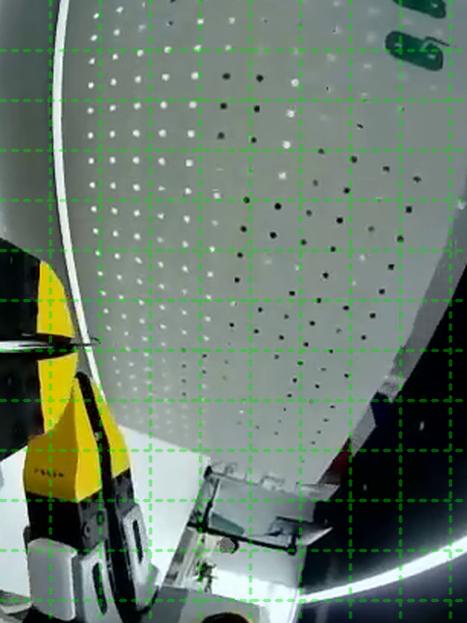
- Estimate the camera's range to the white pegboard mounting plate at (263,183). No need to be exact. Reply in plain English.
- I'd say 24 centimeters.
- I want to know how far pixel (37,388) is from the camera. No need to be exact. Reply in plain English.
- Pixel (37,388) sits about 7 centimeters away.
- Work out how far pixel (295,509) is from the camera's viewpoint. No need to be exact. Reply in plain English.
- Approximately 467 centimeters.
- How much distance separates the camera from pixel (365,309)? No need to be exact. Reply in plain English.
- The depth is 27 centimeters.
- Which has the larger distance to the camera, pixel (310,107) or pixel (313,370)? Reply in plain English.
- Pixel (313,370) is more distant.
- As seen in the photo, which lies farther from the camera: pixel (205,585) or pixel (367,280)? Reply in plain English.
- That would be pixel (205,585).
